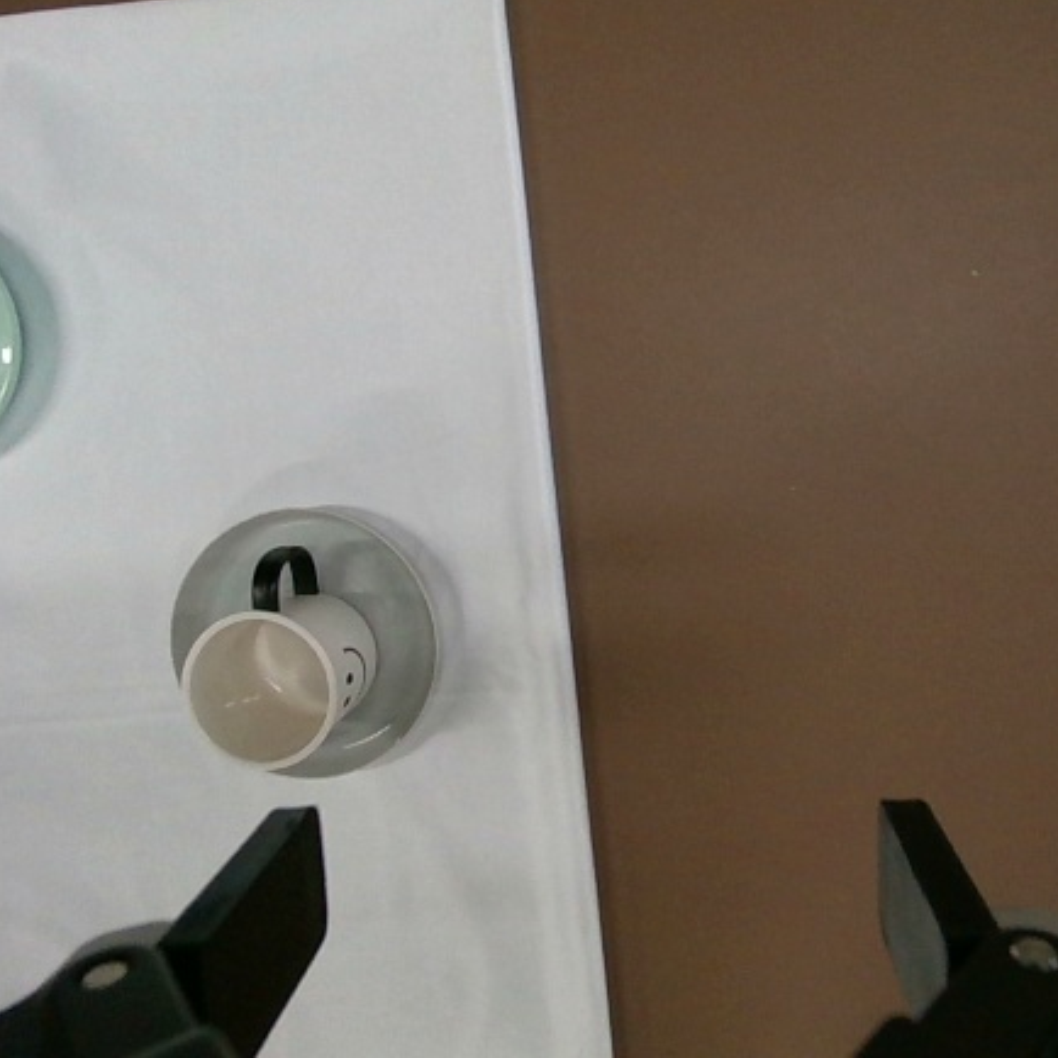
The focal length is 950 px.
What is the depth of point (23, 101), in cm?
63.3
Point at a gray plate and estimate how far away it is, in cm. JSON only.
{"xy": [362, 569], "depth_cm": 63.2}
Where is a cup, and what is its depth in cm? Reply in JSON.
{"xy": [276, 674], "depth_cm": 63.1}
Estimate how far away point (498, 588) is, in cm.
63.2
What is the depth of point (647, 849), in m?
0.64
